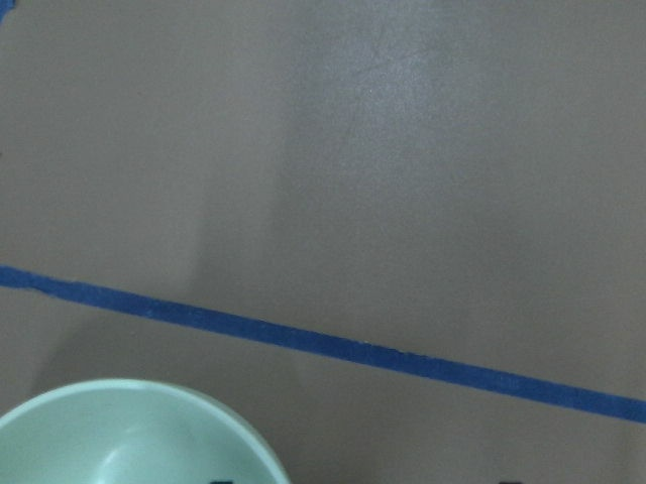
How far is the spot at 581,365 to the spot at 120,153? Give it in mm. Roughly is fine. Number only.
235
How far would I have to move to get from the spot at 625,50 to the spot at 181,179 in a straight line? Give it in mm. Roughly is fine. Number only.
223
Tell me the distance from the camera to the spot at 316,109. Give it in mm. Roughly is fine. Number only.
224
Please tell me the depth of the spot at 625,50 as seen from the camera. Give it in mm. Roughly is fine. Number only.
225
